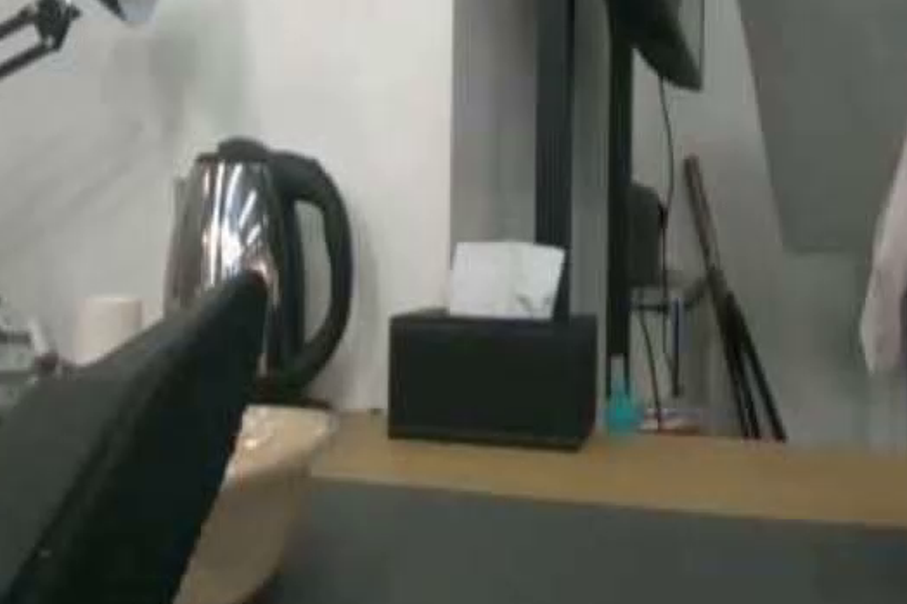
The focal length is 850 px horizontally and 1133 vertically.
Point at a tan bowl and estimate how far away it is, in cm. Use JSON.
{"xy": [241, 540], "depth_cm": 41.7}
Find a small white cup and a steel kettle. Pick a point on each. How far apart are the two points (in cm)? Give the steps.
Small white cup: pixel (102, 319), depth: about 86.6 cm
Steel kettle: pixel (241, 194), depth: about 89.0 cm
Difference across the image: about 16.6 cm
Depth difference = 89.0 - 86.6 = 2.4 cm
Total distance = sqrt(difference across the image^2 + depth difference^2) = sqrt(16.6^2 + 2.4^2) = 16.8 cm
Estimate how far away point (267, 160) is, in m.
0.920
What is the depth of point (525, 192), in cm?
119.4
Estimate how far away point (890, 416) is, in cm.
293.3
